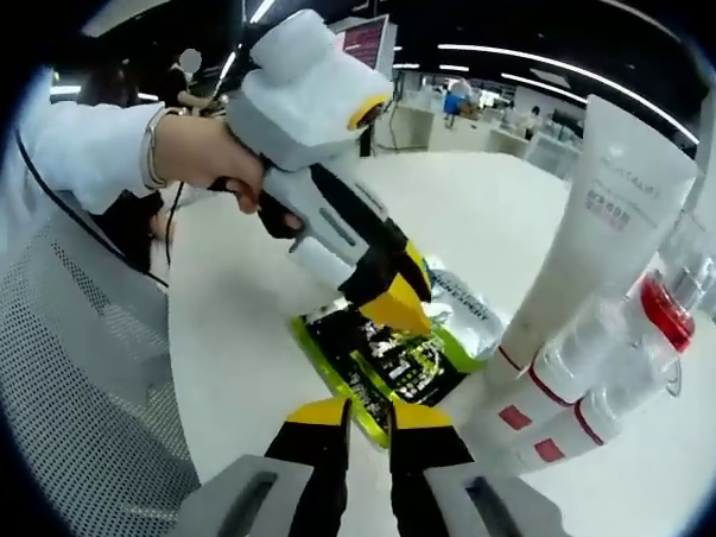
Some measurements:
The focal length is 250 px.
Which sits further from the lens, point (x=449, y=232) or point (x=418, y=144)? Tell me briefly.
Farther: point (x=418, y=144)
Please give distance of point (x=214, y=250) from point (x=407, y=77). Use centimetres. Tell me briefly.
The distance is about 548.2 cm.
depth of point (x=214, y=250)
Use centimetres. Tell me briefly.
Around 27.6 cm.
In terms of depth, which comes first from the camera: point (x=375, y=460) or point (x=442, y=109)? Tell me briefly.
Pretty sure it's point (x=375, y=460).
How far back from the lens is point (x=407, y=77) in centimetres? Tell me briefly.
The camera is 397.5 cm from point (x=407, y=77).
Depth of point (x=308, y=242) from the viewer in centimetres? Tell me briefly.
It's about 12.1 cm away.
